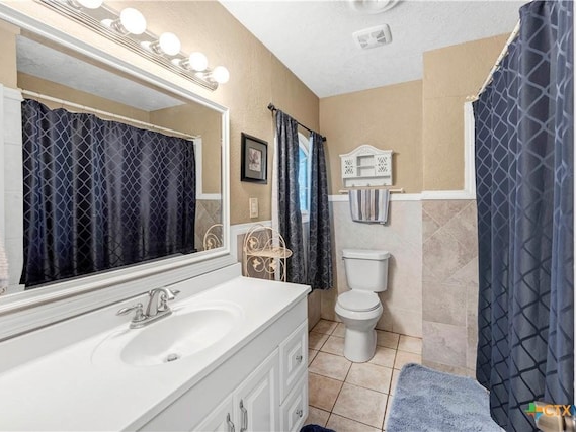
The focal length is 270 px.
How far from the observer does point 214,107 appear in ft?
4.70

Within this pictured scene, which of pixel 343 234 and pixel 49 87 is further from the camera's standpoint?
pixel 343 234

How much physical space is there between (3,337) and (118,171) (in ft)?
2.00

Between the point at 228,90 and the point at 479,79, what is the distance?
1.68 m

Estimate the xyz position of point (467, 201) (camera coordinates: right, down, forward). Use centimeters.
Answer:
(124, -10, 185)

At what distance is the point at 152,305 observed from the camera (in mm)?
1018

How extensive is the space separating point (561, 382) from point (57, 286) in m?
1.35

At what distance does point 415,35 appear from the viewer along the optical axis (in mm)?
1752

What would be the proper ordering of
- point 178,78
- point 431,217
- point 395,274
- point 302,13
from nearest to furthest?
1. point 178,78
2. point 302,13
3. point 431,217
4. point 395,274

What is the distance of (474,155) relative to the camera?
5.89 feet

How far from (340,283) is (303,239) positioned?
0.76 meters

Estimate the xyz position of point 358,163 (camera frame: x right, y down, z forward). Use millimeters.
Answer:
(696, -518, 2630)

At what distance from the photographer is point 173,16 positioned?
3.98 feet

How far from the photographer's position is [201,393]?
0.73 meters

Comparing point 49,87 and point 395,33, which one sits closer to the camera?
point 49,87

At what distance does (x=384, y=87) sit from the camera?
2504 mm

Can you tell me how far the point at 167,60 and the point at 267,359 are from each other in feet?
4.40

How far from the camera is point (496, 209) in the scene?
4.04 feet

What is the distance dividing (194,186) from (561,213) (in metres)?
1.34

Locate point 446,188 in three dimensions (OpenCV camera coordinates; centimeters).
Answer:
(113, -20, 191)

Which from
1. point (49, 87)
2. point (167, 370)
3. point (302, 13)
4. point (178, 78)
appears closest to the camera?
point (167, 370)

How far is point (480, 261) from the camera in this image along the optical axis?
1.52 m

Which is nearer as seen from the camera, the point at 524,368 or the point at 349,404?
the point at 524,368
